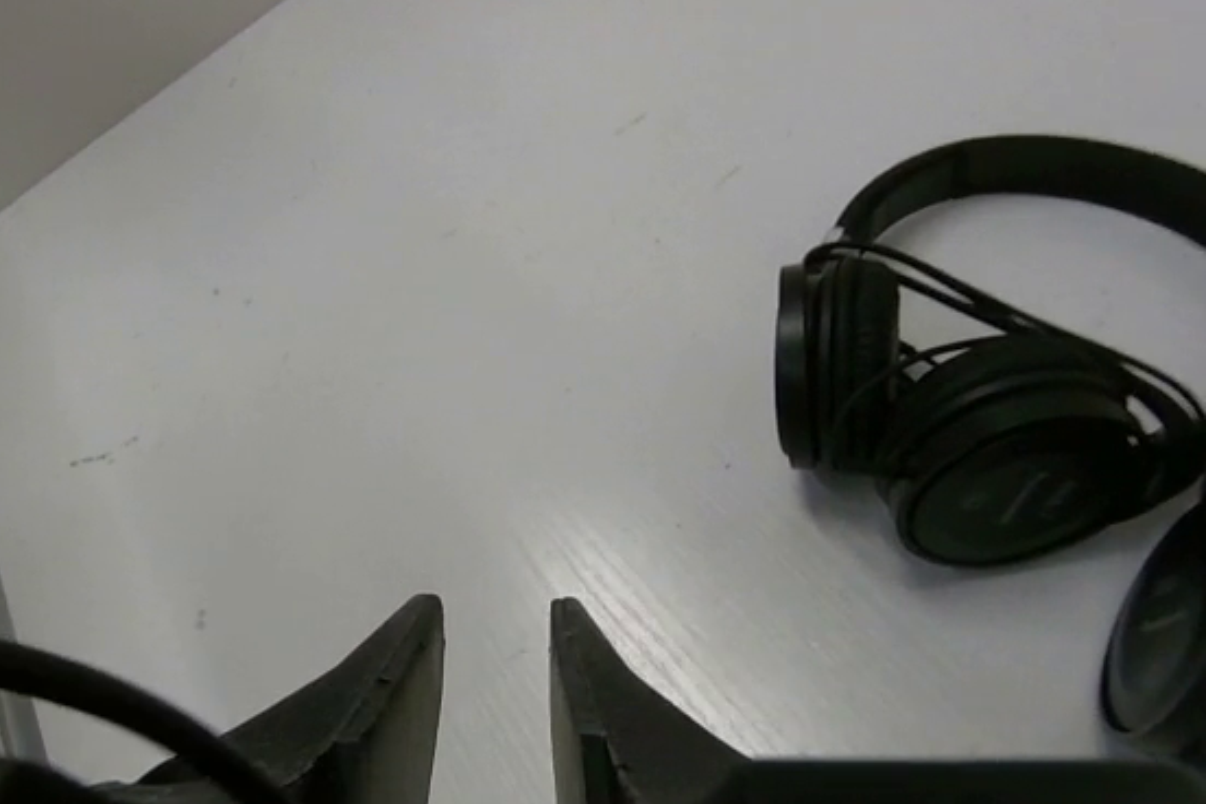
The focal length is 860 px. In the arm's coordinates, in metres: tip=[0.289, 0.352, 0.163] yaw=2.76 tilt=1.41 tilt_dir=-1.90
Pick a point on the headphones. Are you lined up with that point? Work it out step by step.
Headphones: pixel (1003, 442)
Going straight down, the gripper lands at: (656, 792)
Offset right in the image: about 0.107 m
Offset up in the image: about 0.066 m
Image right, in the arm's axes = (cos(yaw), sin(yaw)) = (cos(2.76), sin(2.76)) = (-0.928, 0.372)
Image up, in the arm's axes = (-sin(yaw), cos(yaw)) = (-0.372, -0.928)
Move = offset right * image right + offset up * image up = 0.107 * (-0.928, 0.372) + 0.066 * (-0.372, -0.928) = (-0.124, -0.021) m
New position = tip + move = (0.289, 0.352) + (-0.124, -0.021) = (0.165, 0.331) m
Distance to move = sqrt((-0.124)^2 + (-0.021)^2) = 0.126 m
Lined up (within 0.02 m)? 0.126 >= 0.02, so no
